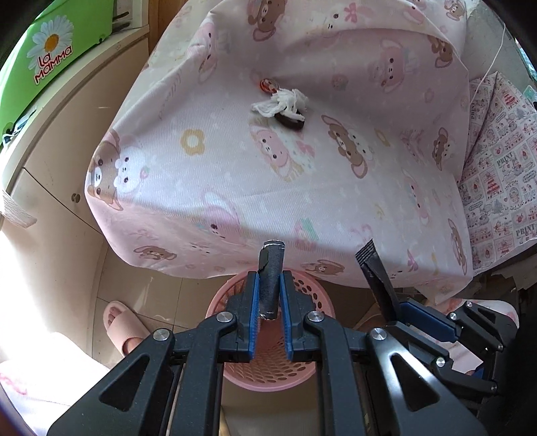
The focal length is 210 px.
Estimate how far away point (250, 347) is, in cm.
6.4
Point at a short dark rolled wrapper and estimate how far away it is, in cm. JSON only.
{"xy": [270, 275], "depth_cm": 12.0}
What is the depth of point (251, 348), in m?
0.06
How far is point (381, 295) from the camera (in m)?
0.11
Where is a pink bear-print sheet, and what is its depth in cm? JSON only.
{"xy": [235, 161], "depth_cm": 17.8}
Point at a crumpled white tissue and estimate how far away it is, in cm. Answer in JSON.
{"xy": [282, 101], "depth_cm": 19.6}
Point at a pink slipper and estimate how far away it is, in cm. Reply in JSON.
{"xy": [121, 322], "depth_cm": 37.5}
